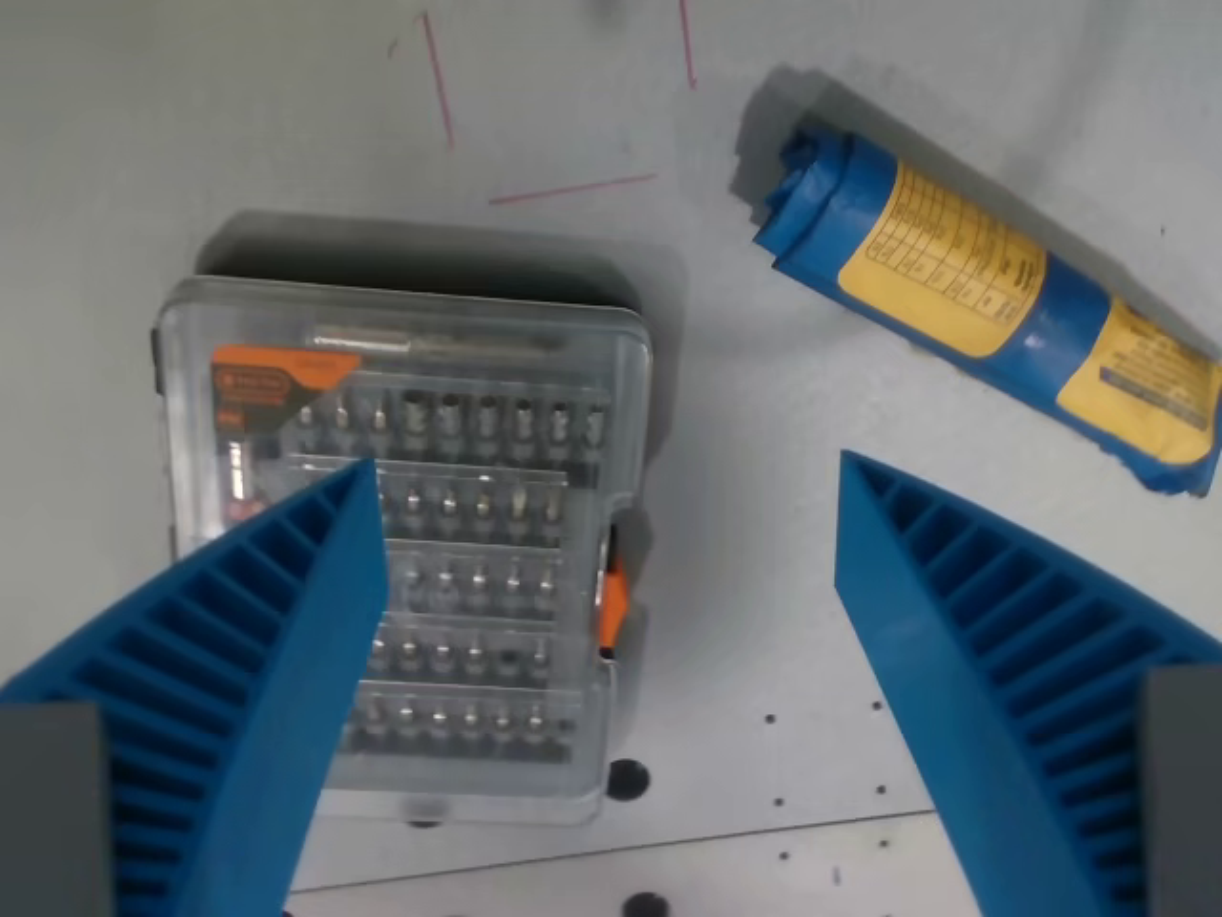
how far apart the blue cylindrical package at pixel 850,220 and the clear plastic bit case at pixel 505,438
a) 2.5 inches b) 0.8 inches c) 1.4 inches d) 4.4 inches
d
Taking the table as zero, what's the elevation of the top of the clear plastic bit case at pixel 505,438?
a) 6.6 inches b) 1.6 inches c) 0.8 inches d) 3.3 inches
c
